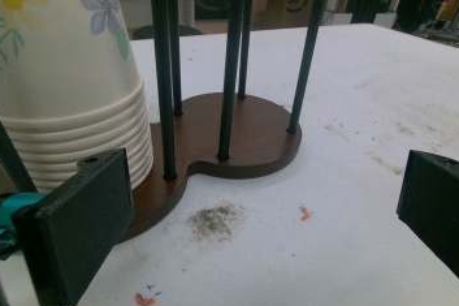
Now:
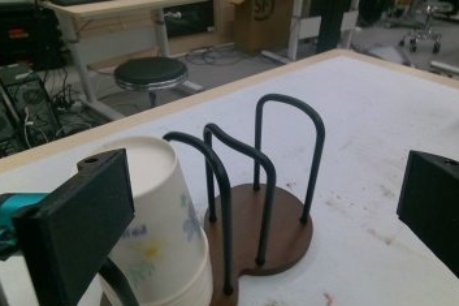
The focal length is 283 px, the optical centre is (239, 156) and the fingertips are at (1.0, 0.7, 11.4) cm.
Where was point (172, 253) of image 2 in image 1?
[54, 23]
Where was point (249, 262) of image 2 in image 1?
[207, 156]
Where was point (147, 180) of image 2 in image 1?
out of view
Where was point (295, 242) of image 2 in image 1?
[275, 147]
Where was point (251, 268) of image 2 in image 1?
[209, 162]
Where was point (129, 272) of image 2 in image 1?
out of view
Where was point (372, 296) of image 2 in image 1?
[366, 219]
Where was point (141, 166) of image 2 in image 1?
out of view
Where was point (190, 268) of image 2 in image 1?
[99, 91]
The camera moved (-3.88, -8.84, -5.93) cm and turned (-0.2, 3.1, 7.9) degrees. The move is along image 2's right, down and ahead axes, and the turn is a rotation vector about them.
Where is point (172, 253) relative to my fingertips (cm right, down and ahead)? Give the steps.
Same point in image 1: (54, 23)
Lens distortion: small
Without the rotation = (54, 23) rotated by (0.2, -3.1, -7.9) degrees = (13, 45)
Disparity in y = 45 − 253 = -208 px
Pixels from centre = 45 − 156 = -111 px
Depth = (focal length × move down − pixels from centre × move ahead) / disparity = (283 × (-8.84) − (-111) × (-5.93)) / (-208) = (-2501.72 − 658.23) / (-208) = -3159.95 / (-208) = 15.2 cm
Right of the camera = (x − centre x) × depth / focal length = (172 − 239) × 15.2 / 283 = -3.6 cm
Down from the camera = (y − centre y) × depth / focal length = (253 − 156) × 15.2 / 283 = 5.2 cm
Offset = (right, down, depth) − fingertips = (-3.6, 5.2, 15.2) − (1.0, 0.7, 11.4) = (-4.6, 4.5, 3.8) cm
Between the fingers? no
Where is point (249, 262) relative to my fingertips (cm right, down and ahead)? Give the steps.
Same point in image 1: (207, 156)
Lens distortion: small
Without the rotation = (207, 156) rotated by (0.2, -3.1, -7.9) degrees = (192, 161)
Disparity in y = 161 − 262 = -101 px
Pixels from centre = 161 − 156 = 5 px
Depth = (focal length × move down − pixels from centre × move ahead) / disparity = (283 × (-8.84) − 5 × (-5.93)) / (-101) = (-2501.72 − (-29.65)) / (-101) = -2472.07 / (-101) = 24.5 cm
Right of the camera = (x − centre x) × depth / focal length = (249 − 239) × 24.5 / 283 = 0.9 cm
Down from the camera = (y − centre y) × depth / focal length = (262 − 156) × 24.5 / 283 = 9.2 cm
Offset = (right, down, depth) − fingertips = (0.9, 9.2, 24.5) − (1.0, 0.7, 11.4) = (-0.1, 8.5, 13.1) cm
Between the fingers? no
